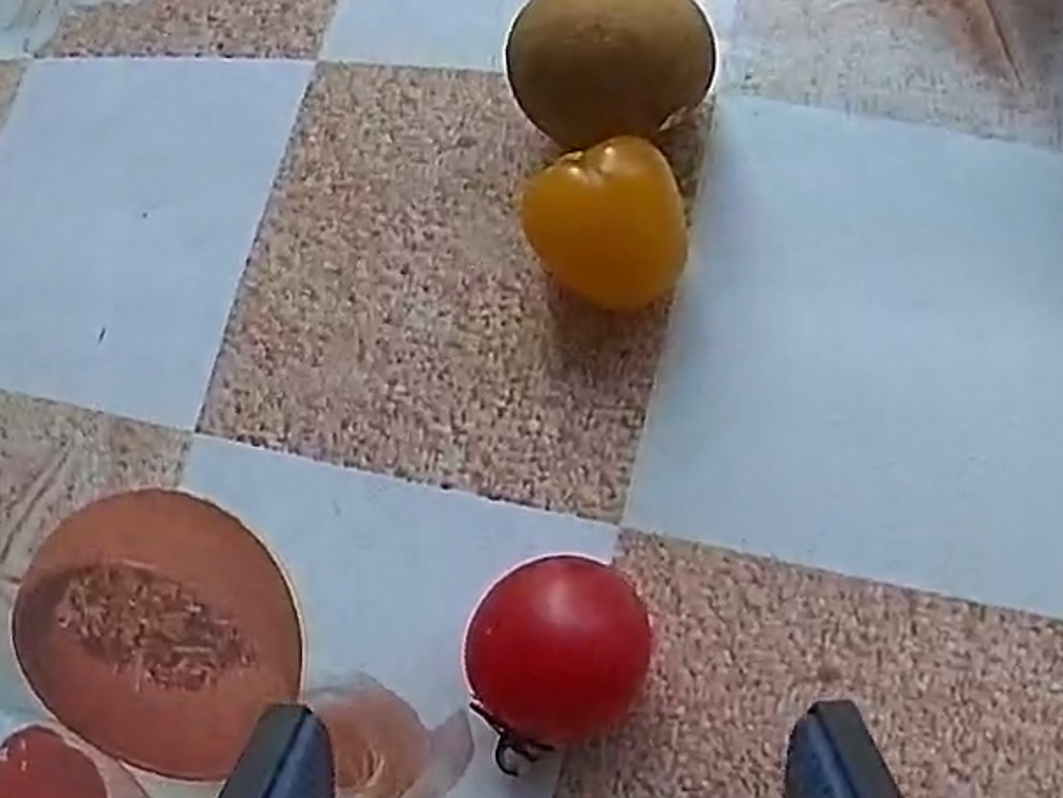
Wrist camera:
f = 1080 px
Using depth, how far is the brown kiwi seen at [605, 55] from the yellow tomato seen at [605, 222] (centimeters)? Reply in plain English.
The straight-line distance between the brown kiwi seen at [605, 55] and the yellow tomato seen at [605, 222] is 2.3 cm.
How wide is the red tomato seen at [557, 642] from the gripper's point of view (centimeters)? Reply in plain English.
Edge to edge, the red tomato seen at [557, 642] spans 2.1 cm.
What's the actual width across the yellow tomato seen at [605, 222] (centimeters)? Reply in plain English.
Edge to edge, the yellow tomato seen at [605, 222] spans 1.9 cm.
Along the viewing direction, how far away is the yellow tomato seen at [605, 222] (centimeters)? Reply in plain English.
From where the picture was taken, the yellow tomato seen at [605, 222] is about 13.0 cm away.
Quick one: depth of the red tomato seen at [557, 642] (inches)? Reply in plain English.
Measured from the camera, the red tomato seen at [557, 642] is 4.7 in away.
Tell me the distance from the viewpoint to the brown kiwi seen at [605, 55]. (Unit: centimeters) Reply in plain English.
Relative to the camera, the brown kiwi seen at [605, 55] sits at a depth of 13.1 cm.
